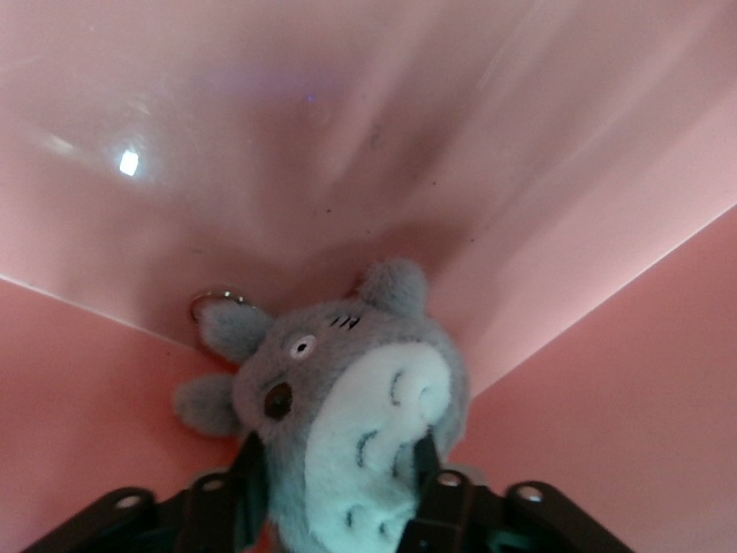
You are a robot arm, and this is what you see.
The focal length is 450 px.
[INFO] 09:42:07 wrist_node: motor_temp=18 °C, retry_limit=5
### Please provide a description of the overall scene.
A soft plush character with a metal ring near its head is positioned between two black gripper fingers. It is surrounded by smooth pink surfaces that meet at pale edges, and a small bright reflection appears on the upper surface.

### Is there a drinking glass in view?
No, none is visible.

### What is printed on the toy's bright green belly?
The belly is white, with dark curved marks.

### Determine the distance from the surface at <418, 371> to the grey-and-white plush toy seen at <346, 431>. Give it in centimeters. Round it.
~3 cm

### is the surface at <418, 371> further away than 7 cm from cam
yes

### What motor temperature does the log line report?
The log line reports a motor temperature of 18 °C.

